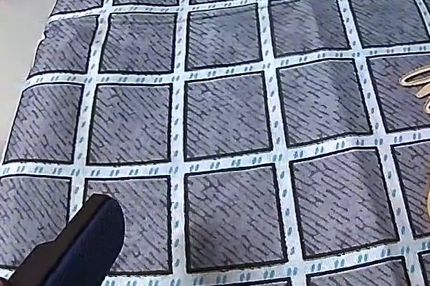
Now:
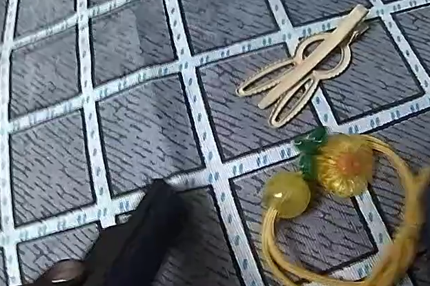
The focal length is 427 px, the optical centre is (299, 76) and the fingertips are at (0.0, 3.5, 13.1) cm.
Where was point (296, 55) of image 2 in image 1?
out of view
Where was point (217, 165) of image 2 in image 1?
[381, 134]
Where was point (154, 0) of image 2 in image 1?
out of view
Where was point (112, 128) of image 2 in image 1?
[292, 92]
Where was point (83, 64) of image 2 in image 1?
[263, 37]
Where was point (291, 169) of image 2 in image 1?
out of view
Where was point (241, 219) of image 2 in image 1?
[399, 177]
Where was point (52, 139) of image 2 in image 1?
[231, 92]
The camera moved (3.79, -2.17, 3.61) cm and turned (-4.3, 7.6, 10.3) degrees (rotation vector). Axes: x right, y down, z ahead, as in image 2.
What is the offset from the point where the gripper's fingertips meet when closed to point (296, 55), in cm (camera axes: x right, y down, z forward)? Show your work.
Match in image 1: out of view, so can't triangulate
Estimated depth ≈ 15.1 cm
Right of the camera = (x − centre x) × depth / focal length = (296 − 299) × 15.1 / 427 = -0.1 cm
Down from the camera = (y − centre y) × depth / focal length = (55 − 76) × 15.1 / 427 = -0.7 cm
Offset = (right, down, depth) − fingertips = (-0.1, -0.7, 15.1) − (0.0, 3.5, 13.1) = (-0.1, -4.2, 2.0) cm
Between the fingers? no
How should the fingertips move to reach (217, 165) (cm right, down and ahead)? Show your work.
Match in image 1: (381, 134)
Lens distortion: small
Corrected for the turn = (381, 134) rotated by (4.3, -7.6, -10.3) degrees = (329, 91)
Parallax in x = 329 − 217 = 112 px
Pixels from centre = 329 − 299 = 30 px
Depth = (focal length × move right − pixels from centre × move ahead) / parallax = (427 × 3.79 − 30 × 3.61) / 112 = (1618.33 − 108.3) / 112 = 1510.03 / 112 = 13.5 cm
Right of the camera = (x − centre x) × depth / focal length = (217 − 299) × 13.5 / 427 = -2.6 cm
Down from the camera = (y − centre y) × depth / focal length = (165 − 76) × 13.5 / 427 = 2.8 cm
Offset = (right, down, depth) − fingertips = (-2.6, 2.8, 13.5) − (0.0, 3.5, 13.1) = (-2.6, -0.7, 0.4) cm
Between the fingers? maybe
